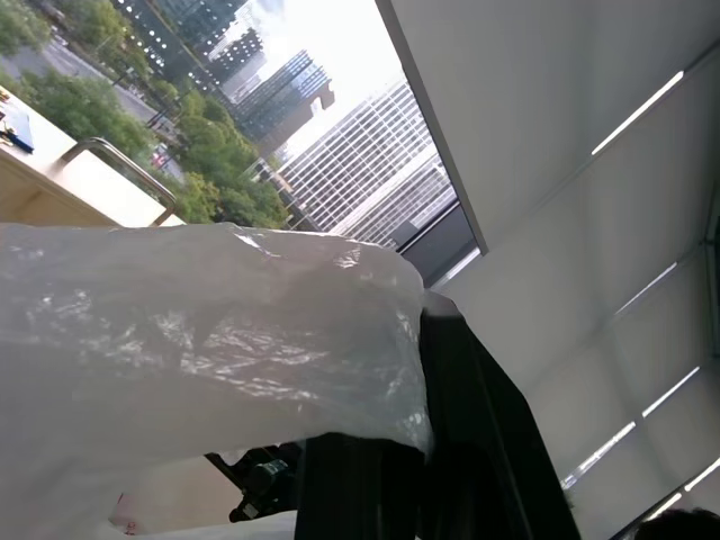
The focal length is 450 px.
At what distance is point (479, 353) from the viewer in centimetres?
6.9

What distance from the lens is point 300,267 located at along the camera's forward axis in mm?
76

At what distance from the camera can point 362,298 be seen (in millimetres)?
72

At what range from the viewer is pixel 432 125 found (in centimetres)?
119.6

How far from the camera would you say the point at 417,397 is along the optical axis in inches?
2.53

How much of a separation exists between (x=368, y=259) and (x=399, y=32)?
1080 millimetres

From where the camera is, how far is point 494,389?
0.214 feet

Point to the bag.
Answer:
[204,350]

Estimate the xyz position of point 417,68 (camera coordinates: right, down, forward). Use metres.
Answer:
(0.143, -0.503, 1.075)

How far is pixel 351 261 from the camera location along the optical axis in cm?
7.6

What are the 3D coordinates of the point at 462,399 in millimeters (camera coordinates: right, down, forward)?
(15, 18, 63)

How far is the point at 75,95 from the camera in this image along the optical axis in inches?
38.40

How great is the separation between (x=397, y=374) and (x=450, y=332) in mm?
12
